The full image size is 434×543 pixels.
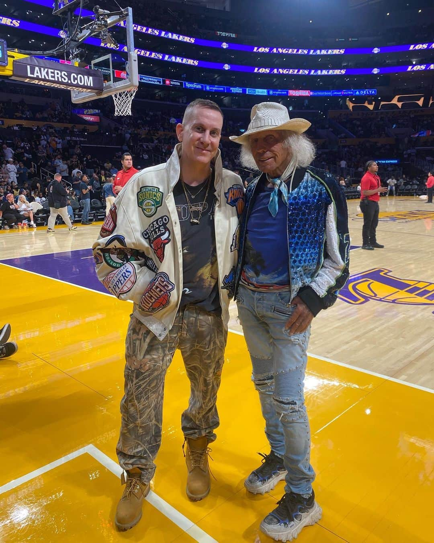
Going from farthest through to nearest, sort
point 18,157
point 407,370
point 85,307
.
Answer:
point 18,157, point 85,307, point 407,370

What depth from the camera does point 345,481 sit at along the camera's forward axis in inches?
88.6

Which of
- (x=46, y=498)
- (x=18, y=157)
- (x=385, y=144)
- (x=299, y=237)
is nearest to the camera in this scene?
(x=299, y=237)

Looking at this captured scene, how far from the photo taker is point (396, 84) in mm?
38812

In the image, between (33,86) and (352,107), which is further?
(352,107)

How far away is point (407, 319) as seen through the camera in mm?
4762

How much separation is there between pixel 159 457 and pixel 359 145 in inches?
1494

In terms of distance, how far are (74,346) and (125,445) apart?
234cm

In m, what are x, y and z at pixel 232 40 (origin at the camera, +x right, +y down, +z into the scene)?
(1.25, -19.10, 33.78)

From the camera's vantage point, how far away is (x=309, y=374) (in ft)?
11.4

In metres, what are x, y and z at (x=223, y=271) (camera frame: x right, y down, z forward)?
(0.03, 0.00, 2.03)

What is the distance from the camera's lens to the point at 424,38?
121ft

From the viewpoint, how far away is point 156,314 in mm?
1943

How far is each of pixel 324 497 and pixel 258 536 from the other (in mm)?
442

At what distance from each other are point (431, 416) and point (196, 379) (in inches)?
68.9

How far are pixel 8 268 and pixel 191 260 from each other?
686 centimetres

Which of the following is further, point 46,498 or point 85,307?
point 85,307

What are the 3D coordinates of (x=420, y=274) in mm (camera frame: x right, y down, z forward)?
(3374, 57, 6781)

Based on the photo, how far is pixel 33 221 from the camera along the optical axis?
47.3ft

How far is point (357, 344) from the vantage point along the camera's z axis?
4.11m

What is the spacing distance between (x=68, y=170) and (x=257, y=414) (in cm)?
2043

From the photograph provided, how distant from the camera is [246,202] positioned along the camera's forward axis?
211cm

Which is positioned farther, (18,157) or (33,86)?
(33,86)
